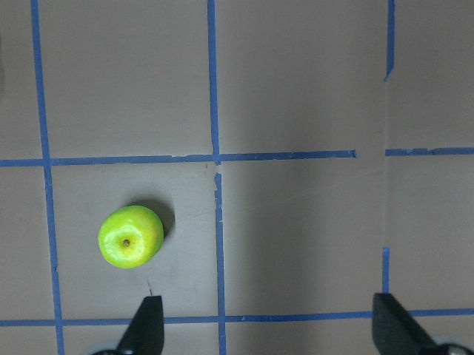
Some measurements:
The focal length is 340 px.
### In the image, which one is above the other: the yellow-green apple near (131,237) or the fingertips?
The yellow-green apple near (131,237) appears above the fingertips in the image.

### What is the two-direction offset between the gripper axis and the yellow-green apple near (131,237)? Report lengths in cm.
The gripper should go 14.9 cm to the left and 4.5 cm down.

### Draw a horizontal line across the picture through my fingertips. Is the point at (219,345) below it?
Yes.

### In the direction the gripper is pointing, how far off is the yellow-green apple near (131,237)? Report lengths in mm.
Looks like 264 mm.

